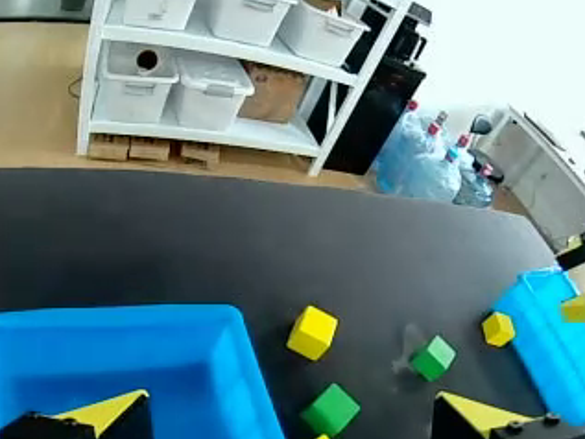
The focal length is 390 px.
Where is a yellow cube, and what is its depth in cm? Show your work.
Pixel: (312, 336)
Edge pixels: (302, 355), (323, 312)
Span in pixels = sqrt((323 - 302)**2 + (355 - 312)**2) = 48 px
True span ~ 4.2 cm
Depth = focal length * true span / span in pixels = 390 * 4.2 / 48 = 34.1 cm
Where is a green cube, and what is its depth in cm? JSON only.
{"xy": [333, 410], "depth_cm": 27.8}
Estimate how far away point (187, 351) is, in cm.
26.8
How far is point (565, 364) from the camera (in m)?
0.385
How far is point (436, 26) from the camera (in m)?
1.937
